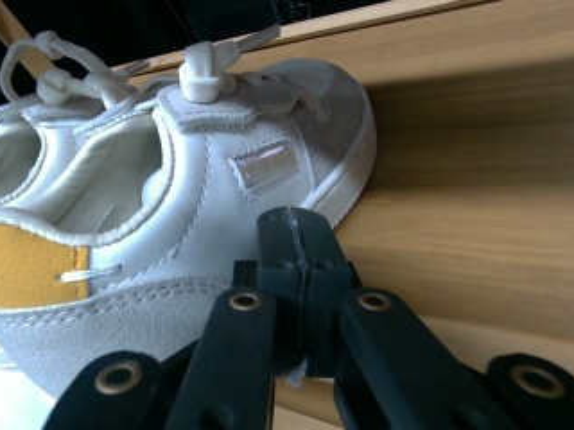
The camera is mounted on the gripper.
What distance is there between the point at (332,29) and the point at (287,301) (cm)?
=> 22.6 centimetres
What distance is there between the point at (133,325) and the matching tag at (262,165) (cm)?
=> 5.2 centimetres
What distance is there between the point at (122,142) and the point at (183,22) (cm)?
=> 156.1 centimetres
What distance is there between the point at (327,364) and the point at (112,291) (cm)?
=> 5.1 centimetres
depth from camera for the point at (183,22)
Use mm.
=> 1458 millimetres
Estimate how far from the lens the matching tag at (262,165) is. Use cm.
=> 10.5 centimetres
